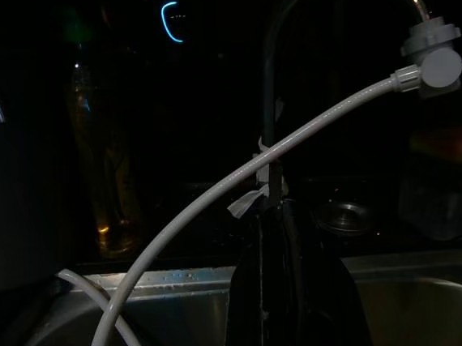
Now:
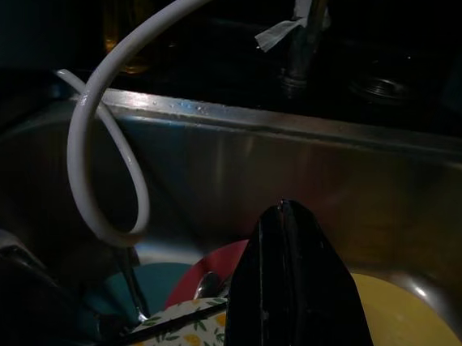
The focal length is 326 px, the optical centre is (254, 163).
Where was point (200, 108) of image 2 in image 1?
[191, 275]
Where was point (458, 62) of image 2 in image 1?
[404, 183]
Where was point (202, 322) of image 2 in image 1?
out of view
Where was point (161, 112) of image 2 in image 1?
[157, 286]
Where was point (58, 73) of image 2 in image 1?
[60, 274]
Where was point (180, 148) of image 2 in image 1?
[178, 316]
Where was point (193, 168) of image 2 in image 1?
[193, 329]
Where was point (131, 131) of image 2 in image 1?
[129, 310]
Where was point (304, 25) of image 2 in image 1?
[267, 194]
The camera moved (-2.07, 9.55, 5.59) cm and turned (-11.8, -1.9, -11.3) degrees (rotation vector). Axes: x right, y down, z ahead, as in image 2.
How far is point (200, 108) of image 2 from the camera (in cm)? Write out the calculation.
In image 1: (191, 275)
Lens distortion: small
With the camera's turn undone = (191, 275) rotated by (11.8, 1.9, 11.3) degrees = (191, 191)
Disparity in y = 191 − 108 = 83 px
Pixels from centre = 191 − 163 = 28 px
Depth = (focal length × move down − pixels from centre × move ahead) / disparity = (326 × 9.55 − 28 × 5.59) / 83 = (3113.3 − 156.52) / 83 = 2956.78 / 83 = 35.6 cm
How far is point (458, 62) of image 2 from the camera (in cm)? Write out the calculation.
In image 1: (404, 183)
Lens distortion: small
With the camera's turn undone = (404, 183) rotated by (11.8, 1.9, 11.3) degrees = (417, 146)
Disparity in y = 146 − 62 = 84 px
Pixels from centre = 146 − 163 = -17 px
Depth = (focal length × move down − pixels from centre × move ahead) / disparity = (326 × 9.55 − (-17) × 5.59) / 84 = (3113.3 − (-95.03)) / 84 = 3208.33 / 84 = 38.2 cm
